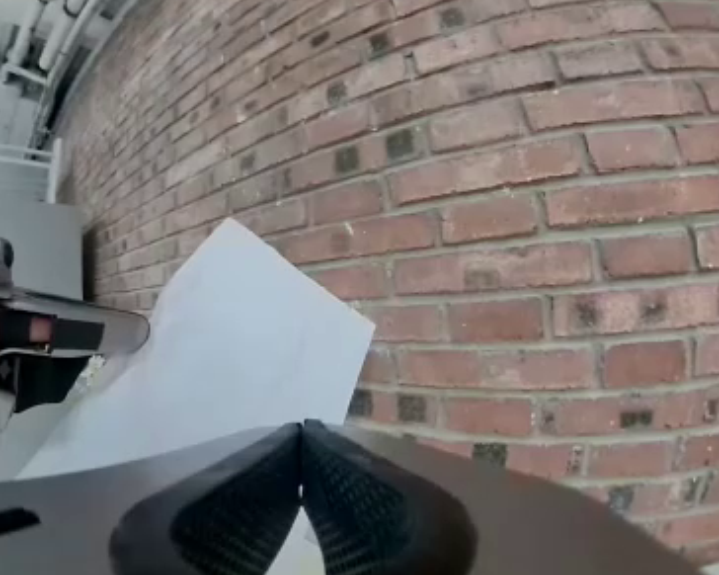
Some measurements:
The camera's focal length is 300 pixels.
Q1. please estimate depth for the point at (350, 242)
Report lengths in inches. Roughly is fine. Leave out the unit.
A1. 16

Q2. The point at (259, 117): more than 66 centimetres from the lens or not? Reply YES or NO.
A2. NO

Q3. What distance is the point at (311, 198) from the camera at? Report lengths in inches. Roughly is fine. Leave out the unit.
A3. 17

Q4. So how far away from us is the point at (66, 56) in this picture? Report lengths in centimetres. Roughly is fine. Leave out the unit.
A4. 83

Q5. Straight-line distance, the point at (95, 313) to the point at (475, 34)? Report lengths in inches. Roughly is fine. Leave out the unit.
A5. 20

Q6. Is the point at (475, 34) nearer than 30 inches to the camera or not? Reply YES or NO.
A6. YES

